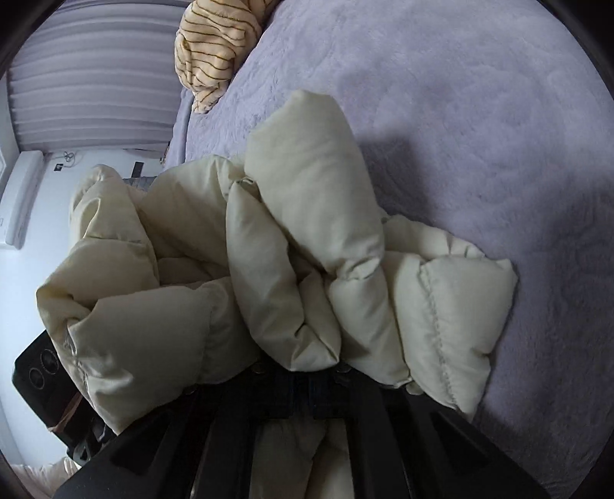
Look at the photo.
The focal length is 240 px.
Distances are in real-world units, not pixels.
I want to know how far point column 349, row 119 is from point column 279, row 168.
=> 56 millimeters
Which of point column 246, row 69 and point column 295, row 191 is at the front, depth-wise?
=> Point column 295, row 191
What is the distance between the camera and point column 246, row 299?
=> 71 millimeters
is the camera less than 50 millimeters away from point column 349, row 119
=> No
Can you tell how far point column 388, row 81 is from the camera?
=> 73 millimeters
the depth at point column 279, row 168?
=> 68 millimeters
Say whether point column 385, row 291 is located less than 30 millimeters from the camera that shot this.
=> No
